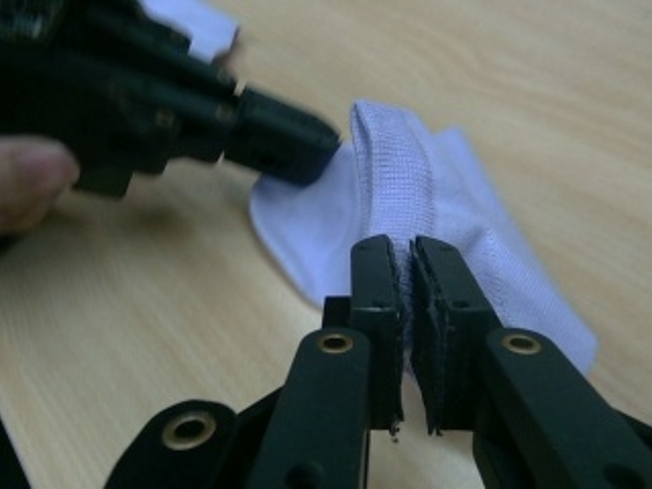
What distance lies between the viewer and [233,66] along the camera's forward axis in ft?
0.806

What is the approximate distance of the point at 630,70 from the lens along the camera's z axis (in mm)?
205

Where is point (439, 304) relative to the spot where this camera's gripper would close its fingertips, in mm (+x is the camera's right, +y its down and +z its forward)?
(3, 3, -31)

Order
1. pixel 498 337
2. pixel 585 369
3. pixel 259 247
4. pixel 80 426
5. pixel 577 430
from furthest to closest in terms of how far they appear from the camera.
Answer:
pixel 259 247, pixel 80 426, pixel 585 369, pixel 498 337, pixel 577 430

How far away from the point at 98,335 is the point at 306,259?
7.9 centimetres

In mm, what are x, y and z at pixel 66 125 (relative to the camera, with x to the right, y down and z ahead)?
(-71, -33, 127)

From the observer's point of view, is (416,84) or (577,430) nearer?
(577,430)

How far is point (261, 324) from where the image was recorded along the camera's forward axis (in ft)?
0.515

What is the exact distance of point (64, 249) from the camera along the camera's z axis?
0.189 meters

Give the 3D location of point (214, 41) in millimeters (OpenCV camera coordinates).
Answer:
(-59, -110, 244)

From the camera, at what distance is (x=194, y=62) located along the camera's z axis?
160 millimetres

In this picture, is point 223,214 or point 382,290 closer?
point 382,290

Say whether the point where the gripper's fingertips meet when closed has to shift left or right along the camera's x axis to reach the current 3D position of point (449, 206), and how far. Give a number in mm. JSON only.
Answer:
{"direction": "right", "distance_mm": 20}

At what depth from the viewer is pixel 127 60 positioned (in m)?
0.152

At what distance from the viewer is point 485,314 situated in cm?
7.4

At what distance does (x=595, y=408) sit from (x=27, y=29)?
15.0cm

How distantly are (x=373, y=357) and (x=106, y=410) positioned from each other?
4.38 inches

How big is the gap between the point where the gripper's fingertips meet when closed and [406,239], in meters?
0.011

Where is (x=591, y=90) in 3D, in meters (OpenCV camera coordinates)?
(0.127, -0.073, 0.200)

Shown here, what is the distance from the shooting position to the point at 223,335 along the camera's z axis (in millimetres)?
157

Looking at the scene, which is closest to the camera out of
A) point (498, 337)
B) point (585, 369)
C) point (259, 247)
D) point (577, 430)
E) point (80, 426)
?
point (577, 430)

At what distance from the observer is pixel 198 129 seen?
145 mm

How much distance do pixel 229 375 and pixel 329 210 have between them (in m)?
0.069

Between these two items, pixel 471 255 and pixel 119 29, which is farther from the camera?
pixel 119 29

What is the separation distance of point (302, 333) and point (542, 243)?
9.4 centimetres

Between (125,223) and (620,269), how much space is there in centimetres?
19.4

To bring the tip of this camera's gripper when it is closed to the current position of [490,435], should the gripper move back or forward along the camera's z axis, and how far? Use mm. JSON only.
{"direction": "back", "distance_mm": 42}
